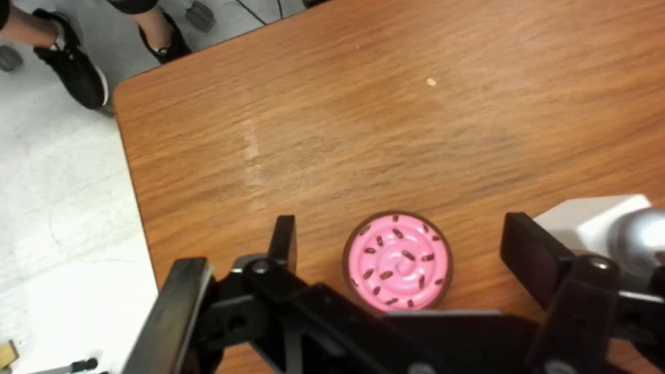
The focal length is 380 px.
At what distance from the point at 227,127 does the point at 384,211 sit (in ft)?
0.346

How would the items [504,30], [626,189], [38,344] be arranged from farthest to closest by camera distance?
[38,344] → [504,30] → [626,189]

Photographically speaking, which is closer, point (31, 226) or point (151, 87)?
point (151, 87)

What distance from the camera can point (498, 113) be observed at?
8.34 inches

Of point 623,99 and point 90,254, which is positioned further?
point 90,254

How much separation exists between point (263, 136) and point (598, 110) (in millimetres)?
185

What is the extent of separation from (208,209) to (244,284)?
0.119 metres

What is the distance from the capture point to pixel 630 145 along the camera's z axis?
0.202 metres

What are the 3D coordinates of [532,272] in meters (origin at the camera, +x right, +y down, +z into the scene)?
(0.073, 0.031, 0.140)

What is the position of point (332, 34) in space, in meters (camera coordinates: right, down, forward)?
(-0.001, -0.093, 0.230)

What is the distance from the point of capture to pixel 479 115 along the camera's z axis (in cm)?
21.3

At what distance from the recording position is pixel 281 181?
0.714 ft

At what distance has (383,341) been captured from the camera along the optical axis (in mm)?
78

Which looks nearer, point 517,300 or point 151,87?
point 517,300

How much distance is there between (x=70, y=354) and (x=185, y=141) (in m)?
0.980

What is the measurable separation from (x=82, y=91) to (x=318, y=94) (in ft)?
3.231

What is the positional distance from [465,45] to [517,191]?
8.9 centimetres

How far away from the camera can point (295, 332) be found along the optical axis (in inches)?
3.67

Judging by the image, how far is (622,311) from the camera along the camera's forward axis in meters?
0.112

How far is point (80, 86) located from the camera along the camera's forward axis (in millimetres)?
956

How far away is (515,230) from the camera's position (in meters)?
0.153

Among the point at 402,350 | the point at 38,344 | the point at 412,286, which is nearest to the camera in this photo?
the point at 402,350

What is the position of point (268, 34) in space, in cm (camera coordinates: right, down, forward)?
(-4.0, -9.4, 23.4)
